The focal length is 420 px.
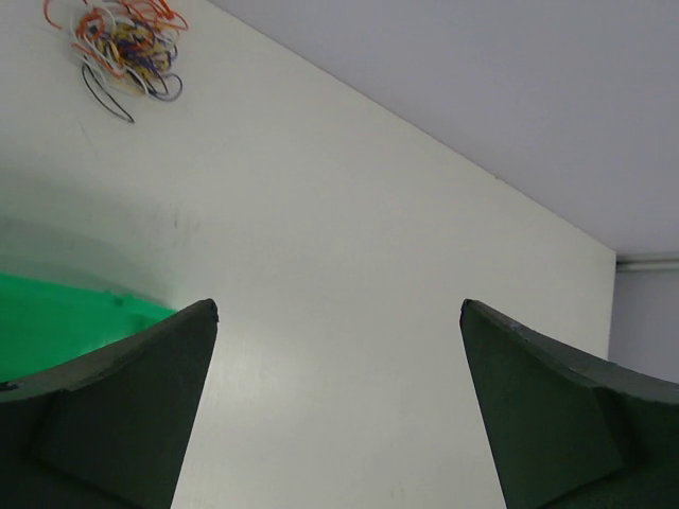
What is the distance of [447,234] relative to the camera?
0.59 m

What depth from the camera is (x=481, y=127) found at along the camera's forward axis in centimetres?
54.1

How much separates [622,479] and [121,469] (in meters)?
0.09

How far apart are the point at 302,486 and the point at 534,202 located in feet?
1.89

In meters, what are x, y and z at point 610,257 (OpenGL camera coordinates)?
(0.556, 0.008, -0.856)

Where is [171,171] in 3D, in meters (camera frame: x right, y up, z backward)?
(-0.163, 0.085, -0.393)

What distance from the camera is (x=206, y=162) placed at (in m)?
0.41

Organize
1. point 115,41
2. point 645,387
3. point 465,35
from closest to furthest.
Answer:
point 645,387 < point 115,41 < point 465,35

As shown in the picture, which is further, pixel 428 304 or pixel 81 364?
pixel 428 304

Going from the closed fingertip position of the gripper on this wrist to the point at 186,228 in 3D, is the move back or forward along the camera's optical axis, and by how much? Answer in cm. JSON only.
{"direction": "forward", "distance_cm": 24.7}

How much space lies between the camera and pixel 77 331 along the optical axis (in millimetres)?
341

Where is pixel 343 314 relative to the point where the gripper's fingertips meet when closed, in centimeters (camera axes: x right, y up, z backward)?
(0.2, -4.5, -33.8)

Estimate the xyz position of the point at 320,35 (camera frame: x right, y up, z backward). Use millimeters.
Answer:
(-23, 240, -441)

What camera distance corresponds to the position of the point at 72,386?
74mm

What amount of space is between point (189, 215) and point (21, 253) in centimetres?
13.5

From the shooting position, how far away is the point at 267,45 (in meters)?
0.46

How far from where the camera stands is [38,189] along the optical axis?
0.34 metres

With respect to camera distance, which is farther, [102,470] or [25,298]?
[25,298]

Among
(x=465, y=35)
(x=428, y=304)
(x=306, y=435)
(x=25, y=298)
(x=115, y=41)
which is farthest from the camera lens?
(x=428, y=304)

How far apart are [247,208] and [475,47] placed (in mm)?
281

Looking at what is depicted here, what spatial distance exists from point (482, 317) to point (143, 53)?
37.8 cm

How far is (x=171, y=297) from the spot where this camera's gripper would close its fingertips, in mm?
284

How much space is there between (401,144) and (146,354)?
50.7 cm

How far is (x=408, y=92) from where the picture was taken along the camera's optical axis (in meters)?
0.50

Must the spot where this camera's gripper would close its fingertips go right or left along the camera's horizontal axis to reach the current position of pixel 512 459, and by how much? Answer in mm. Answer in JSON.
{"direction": "right", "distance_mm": 45}

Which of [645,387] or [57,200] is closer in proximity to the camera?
[645,387]

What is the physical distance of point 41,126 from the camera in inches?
13.39
